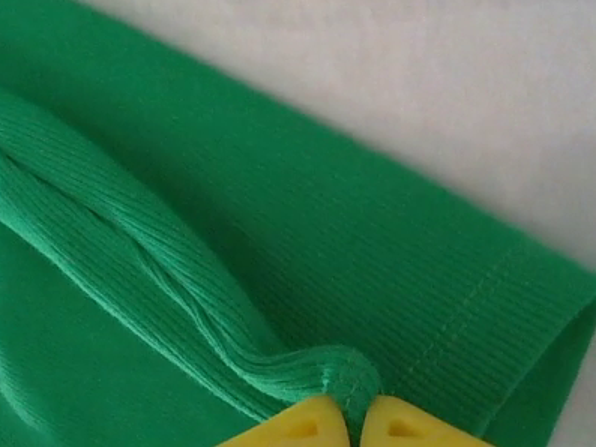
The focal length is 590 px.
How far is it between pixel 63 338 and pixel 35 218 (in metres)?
0.043

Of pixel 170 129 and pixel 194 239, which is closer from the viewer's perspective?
pixel 194 239

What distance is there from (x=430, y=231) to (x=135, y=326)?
0.072m

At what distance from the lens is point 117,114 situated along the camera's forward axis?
165 millimetres

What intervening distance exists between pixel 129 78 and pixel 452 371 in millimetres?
115

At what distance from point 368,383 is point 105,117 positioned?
10.9cm

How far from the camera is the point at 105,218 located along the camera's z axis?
14.8 cm

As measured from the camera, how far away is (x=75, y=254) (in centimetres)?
14.9

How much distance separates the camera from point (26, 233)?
0.521 ft

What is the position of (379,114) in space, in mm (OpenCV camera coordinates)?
(20, -26, 140)

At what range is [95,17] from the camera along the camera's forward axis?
174mm

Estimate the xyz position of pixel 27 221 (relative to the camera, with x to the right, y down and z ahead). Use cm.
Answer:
(-6.9, -0.1, 15.7)

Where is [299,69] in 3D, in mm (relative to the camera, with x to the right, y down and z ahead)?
(1, -39, 148)

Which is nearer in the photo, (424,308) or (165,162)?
(424,308)

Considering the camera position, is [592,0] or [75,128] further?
[75,128]

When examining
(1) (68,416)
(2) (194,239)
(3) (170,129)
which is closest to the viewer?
(2) (194,239)

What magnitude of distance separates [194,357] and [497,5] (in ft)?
0.339

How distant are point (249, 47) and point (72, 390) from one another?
0.368 feet

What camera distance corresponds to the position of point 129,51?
0.168 metres

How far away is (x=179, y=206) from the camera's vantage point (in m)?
0.152

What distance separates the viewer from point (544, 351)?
11.1cm

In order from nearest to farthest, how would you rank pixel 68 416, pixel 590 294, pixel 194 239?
pixel 590 294, pixel 194 239, pixel 68 416

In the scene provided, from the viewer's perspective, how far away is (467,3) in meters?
0.129
